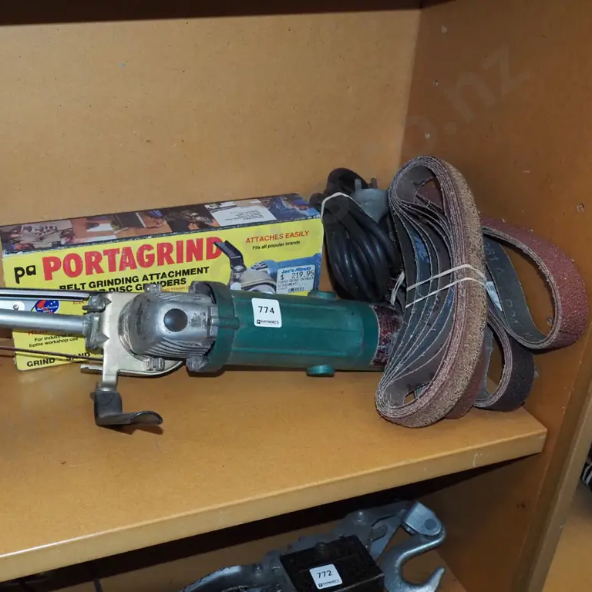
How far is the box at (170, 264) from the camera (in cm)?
72.7
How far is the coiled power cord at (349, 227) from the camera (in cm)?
75.4
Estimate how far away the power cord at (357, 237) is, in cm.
75.4
